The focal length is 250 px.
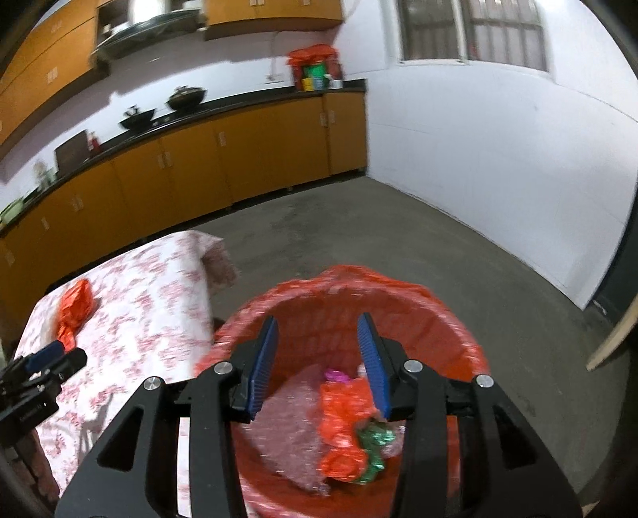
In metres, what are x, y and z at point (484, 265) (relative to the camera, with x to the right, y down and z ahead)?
(0.808, 0.029, 1.001)

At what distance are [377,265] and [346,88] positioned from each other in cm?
140.5

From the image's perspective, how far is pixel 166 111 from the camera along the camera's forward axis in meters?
1.46

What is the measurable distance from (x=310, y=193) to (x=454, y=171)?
3.457 ft

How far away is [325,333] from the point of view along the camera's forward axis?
0.33 meters

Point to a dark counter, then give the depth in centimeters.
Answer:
(239,104), 130.3 centimeters

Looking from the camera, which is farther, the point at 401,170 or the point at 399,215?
the point at 401,170

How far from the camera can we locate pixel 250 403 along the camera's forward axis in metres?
0.07

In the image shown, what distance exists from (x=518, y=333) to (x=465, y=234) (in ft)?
2.26

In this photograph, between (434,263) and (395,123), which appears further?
(395,123)

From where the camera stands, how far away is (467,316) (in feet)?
2.60

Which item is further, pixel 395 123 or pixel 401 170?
pixel 401 170

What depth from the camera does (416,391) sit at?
0.07 meters

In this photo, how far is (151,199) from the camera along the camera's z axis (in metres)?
1.35

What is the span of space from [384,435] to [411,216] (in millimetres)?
1350

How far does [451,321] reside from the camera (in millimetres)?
236

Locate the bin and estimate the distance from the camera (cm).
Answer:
[458,339], 21.9 cm

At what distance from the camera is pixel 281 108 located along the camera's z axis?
4.705 ft

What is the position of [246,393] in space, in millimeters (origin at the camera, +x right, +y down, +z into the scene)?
(-23, 44, 69)
